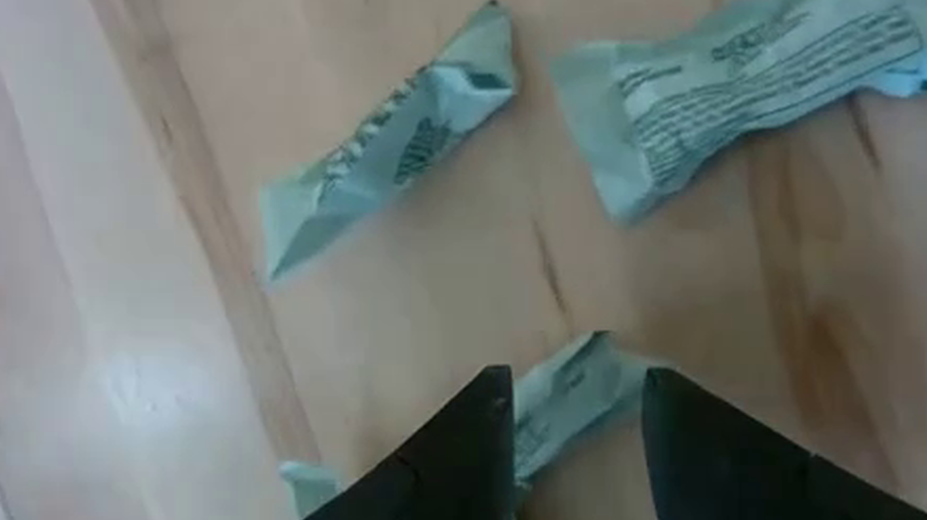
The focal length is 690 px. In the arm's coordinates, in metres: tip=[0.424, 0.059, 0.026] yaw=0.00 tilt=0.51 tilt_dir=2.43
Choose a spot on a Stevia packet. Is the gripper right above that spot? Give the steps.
Stevia packet: at (550, 405)
Spot straight below the gripper: (597, 387)
Error right in the image ≈ -0.008 m
Error up in the image ≈ -0.003 m
Image right, in the arm's axes = (cos(yaw), sin(yaw)) = (cos(0.00), sin(0.00)) = (1.000, 0.000)
Image up, in the arm's axes = (-sin(yaw), cos(yaw)) = (0.000, 1.000)
Move = error right × image right + error up × image up = -0.008 × (1.000, 0.000) + (-0.003) × (0.000, 1.000) = (-0.008, -0.003) m
Goal = tip + move = (0.424, 0.059) + (-0.008, -0.003) = (0.416, 0.056) m
Distance to move = √((-0.008)² + (-0.003)²) = 0.009 m
Lined up (within 0.02 m)? 0.009 < 0.02, so yes
